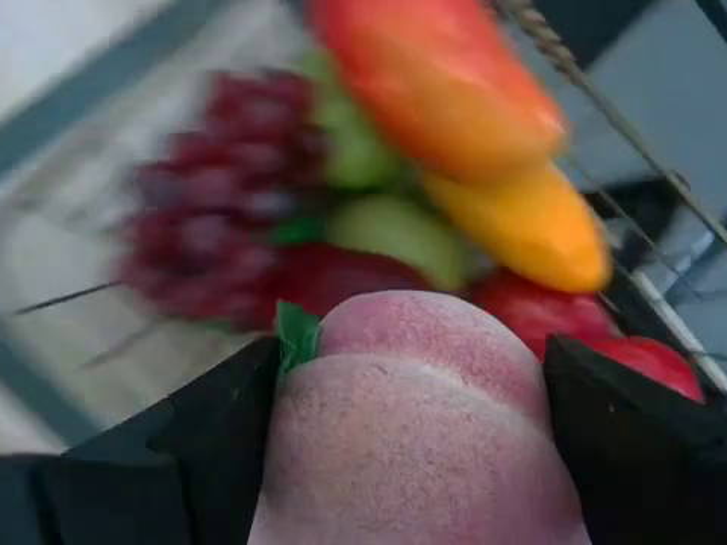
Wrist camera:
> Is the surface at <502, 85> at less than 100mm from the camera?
No
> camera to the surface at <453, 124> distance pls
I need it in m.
0.208m
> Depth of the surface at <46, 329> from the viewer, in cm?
27.7cm
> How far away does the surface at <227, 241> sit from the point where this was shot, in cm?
21.3cm
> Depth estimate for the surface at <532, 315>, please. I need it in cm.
24.4cm
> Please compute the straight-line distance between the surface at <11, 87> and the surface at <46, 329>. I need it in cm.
14.5cm
